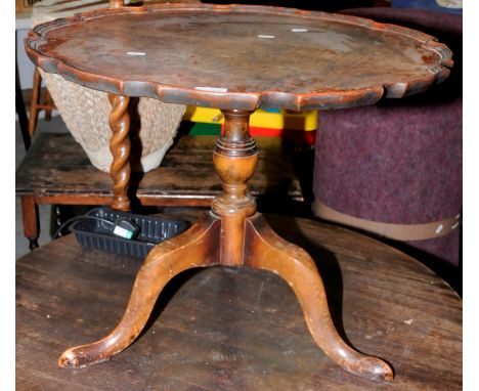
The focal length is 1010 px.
point-to-point distance the slatted wooden bench at (150, 188)–the dark wooden tabletop at (241, 56) ... 0.7 m
lens-to-spot at pixel (452, 100) distance ... 2.0 m
more remote of the black plastic crate at (121, 245) and the dark wooden tabletop at (241, 56) ... The black plastic crate
the slatted wooden bench at (150, 188) depth value ... 2.1 m
